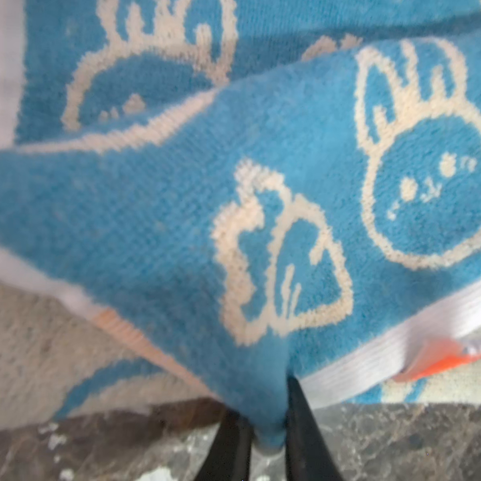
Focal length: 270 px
Q: I want to know the distance between the gripper fingertips and the cloth at [288, 239]. Tell me briefly.
A: Straight-line range from the fingertips to the cloth at [288, 239]: 2.1 inches.
